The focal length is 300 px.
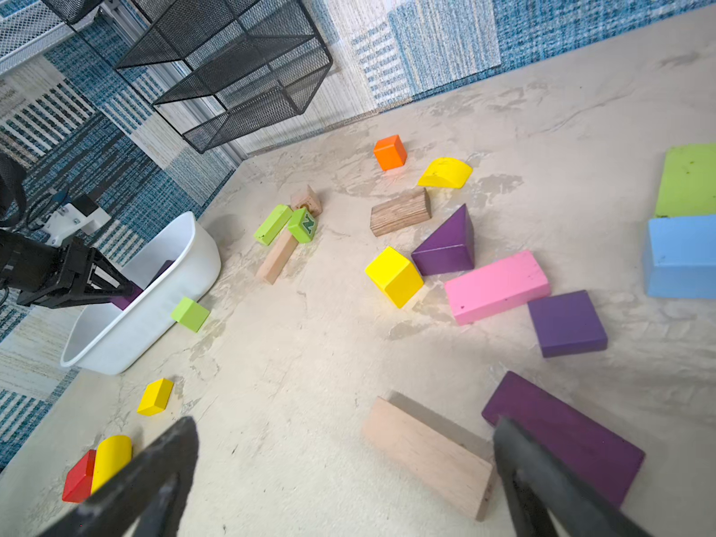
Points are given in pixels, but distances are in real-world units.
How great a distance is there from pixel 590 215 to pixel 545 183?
0.046 m

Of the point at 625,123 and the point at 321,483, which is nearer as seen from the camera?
the point at 321,483

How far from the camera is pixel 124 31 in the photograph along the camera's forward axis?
23.62 inches

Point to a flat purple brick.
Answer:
(573, 428)

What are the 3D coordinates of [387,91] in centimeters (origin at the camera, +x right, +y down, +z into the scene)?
(4.7, -27.4, 49.9)

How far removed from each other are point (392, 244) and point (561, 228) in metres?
0.138

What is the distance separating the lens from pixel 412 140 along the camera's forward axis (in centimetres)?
39.3

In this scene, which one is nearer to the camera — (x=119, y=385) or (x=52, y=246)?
(x=52, y=246)

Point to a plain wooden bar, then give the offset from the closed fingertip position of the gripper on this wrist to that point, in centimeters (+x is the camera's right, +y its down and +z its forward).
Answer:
(428,458), offset (4.2, 4.8, 7.4)

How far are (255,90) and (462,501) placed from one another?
68.9 centimetres

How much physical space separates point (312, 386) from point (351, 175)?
10.74 inches

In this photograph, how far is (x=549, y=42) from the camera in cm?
37.1

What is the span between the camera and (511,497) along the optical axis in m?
0.087

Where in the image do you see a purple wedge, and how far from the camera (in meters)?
[445, 246], 0.228 meters

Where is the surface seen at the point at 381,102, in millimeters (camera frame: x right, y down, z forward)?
(38, -266, 517)

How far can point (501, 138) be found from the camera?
1.017 ft

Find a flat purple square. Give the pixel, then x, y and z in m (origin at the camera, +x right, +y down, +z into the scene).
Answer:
(568,323), at (0.117, 0.029, 0.173)

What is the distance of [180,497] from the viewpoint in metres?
0.084

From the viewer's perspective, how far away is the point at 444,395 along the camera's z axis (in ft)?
0.650

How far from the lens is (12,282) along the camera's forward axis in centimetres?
32.6

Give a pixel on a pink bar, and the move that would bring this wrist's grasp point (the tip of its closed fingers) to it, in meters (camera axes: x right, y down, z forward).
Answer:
(496,286), offset (0.096, -0.039, 0.111)

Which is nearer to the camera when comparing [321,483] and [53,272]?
[321,483]
